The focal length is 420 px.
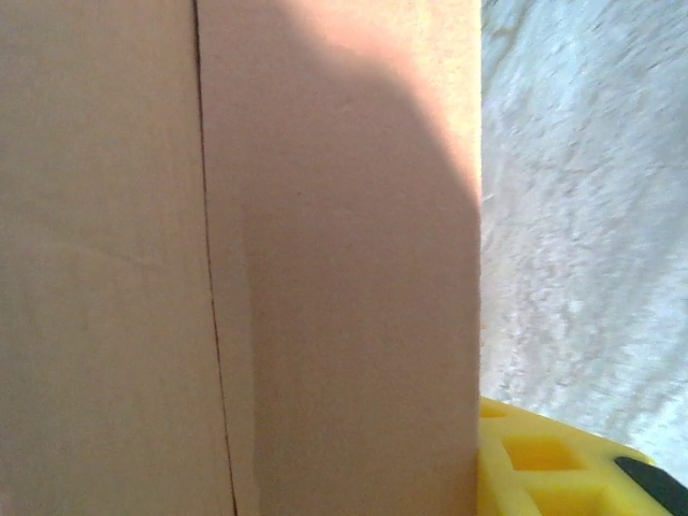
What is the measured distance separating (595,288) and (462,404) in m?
0.12

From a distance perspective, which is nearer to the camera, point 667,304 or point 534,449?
point 534,449

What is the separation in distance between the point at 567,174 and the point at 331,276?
14.5 cm

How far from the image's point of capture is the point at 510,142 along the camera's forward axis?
7.06 inches

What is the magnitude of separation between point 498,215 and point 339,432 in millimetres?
141

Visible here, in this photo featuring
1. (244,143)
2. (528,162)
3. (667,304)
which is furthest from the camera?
(528,162)

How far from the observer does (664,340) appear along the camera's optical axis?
0.497 ft

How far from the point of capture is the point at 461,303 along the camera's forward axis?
0.06 m

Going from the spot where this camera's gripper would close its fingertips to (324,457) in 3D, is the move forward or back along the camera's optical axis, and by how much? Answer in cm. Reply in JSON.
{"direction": "back", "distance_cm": 2.8}

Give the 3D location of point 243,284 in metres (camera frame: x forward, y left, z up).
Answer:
(0.061, 0.015, -0.004)

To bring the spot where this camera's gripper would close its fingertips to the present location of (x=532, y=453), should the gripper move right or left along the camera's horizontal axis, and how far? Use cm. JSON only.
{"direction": "right", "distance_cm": 2.9}

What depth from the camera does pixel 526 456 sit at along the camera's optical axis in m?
0.07

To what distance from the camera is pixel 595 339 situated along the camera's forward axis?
0.531 feet

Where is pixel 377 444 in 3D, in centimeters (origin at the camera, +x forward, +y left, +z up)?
(6.5, -0.4, -2.9)

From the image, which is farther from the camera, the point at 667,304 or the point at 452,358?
the point at 667,304

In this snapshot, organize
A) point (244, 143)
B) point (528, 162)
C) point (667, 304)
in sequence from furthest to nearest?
point (528, 162) → point (667, 304) → point (244, 143)

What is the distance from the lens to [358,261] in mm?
62

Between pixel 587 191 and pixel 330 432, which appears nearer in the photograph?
pixel 330 432

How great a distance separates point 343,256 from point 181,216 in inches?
0.90

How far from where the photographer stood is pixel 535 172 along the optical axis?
0.17 metres

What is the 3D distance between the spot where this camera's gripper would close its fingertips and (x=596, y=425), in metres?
0.12

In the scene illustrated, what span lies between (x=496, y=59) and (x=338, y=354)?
0.17 meters

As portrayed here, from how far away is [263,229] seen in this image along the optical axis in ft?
0.20

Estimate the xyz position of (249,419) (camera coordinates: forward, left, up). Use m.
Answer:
(0.063, 0.015, -0.024)

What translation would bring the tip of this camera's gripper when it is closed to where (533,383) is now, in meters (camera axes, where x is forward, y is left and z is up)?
(0.078, -0.074, -0.016)

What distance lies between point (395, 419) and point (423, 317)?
17 millimetres

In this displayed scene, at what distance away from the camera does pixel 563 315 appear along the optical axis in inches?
6.59
